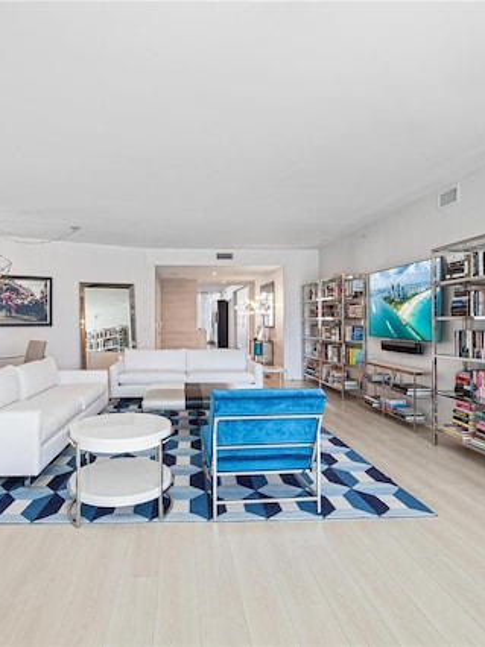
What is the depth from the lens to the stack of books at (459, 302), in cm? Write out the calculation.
Edge pixels: (459, 288), (459, 316)
Real span parallel to the image plane ~ 26.5 cm
Span in the image = 316 - 288 = 28 px
Focal length ~ 420 px
Depth = focal length * real span / span in the image = 420 * 26.5 / 28 = 397.5 cm
